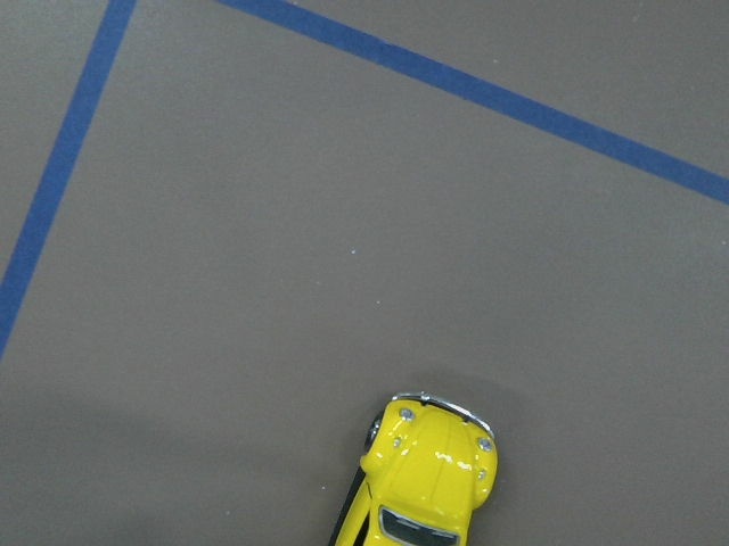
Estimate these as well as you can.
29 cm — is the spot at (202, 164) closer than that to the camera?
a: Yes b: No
a
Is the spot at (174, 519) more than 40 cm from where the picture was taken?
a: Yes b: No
b
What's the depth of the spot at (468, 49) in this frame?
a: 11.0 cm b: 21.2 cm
b
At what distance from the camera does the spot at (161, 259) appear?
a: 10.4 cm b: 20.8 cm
b
